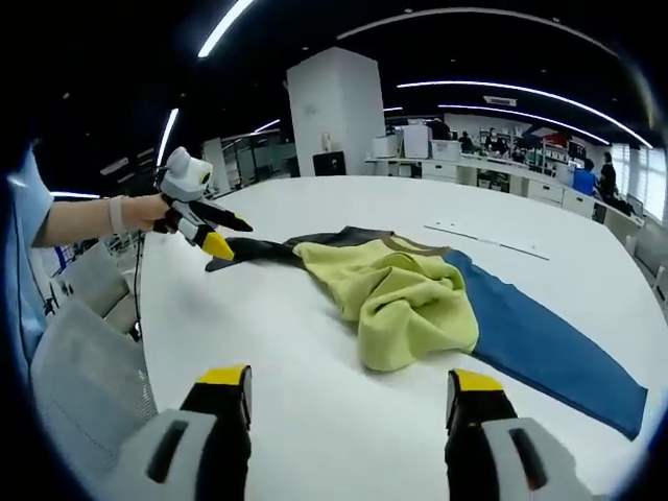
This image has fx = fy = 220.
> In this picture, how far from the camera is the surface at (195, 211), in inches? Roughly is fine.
12 inches.
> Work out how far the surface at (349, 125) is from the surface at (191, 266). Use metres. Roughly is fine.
2.72 metres.
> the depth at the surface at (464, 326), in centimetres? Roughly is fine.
21 centimetres.
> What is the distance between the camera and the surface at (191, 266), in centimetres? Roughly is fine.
44 centimetres.
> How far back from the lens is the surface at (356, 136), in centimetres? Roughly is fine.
255 centimetres.
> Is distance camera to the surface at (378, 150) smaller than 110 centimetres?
No.
